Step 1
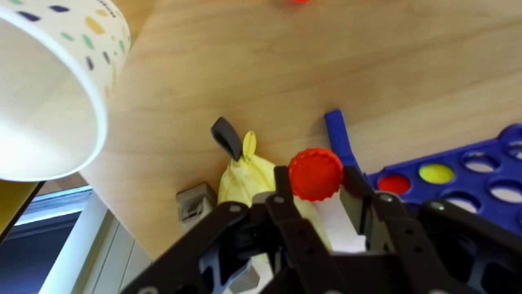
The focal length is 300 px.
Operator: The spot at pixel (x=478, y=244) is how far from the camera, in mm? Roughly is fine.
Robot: Roughly 101 mm.
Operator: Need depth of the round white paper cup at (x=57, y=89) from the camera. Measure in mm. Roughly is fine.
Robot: The depth is 209 mm.
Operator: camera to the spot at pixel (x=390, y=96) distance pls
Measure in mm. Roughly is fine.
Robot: About 273 mm from the camera.
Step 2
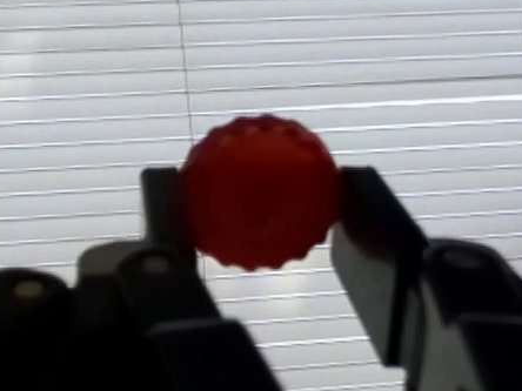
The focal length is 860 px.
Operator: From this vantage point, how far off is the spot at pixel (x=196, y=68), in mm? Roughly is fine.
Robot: Maybe 780 mm.
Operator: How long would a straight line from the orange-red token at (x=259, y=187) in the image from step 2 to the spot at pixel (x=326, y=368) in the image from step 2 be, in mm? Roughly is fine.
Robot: They're about 664 mm apart.
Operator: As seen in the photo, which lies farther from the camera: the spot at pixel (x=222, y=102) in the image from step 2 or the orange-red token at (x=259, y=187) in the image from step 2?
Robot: It's the spot at pixel (x=222, y=102) in the image from step 2.
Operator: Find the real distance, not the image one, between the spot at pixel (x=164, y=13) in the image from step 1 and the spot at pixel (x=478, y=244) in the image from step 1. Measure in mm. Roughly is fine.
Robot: Straight line: 223 mm.
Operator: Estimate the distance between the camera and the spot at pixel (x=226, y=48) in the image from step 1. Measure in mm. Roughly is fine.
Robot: It's roughly 233 mm from the lens.
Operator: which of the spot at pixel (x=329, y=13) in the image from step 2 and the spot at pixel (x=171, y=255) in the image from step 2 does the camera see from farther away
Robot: The spot at pixel (x=329, y=13) in the image from step 2.
